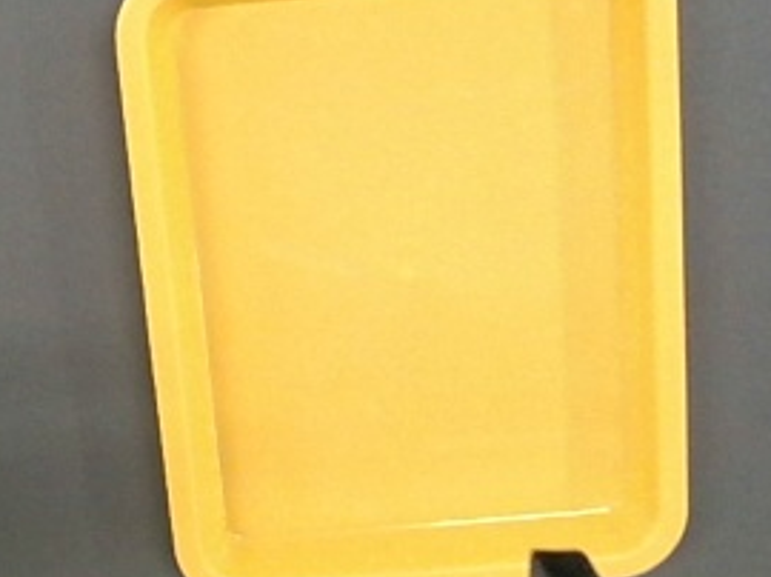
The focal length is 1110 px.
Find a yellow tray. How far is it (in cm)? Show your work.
Position in the image: (404, 147)
Endpoints: (147, 289), (682, 244)
Size in pixels = sqrt((682 - 147)**2 + (289 - 244)**2) = 537 px
Actual size ~ 26.4 cm
Distance from the camera = focal length * actual size / size in pixels = 1110 * 26.4 / 537 = 54.6 cm
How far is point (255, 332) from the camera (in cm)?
57.9
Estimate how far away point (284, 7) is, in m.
0.548
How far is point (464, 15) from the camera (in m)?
0.548
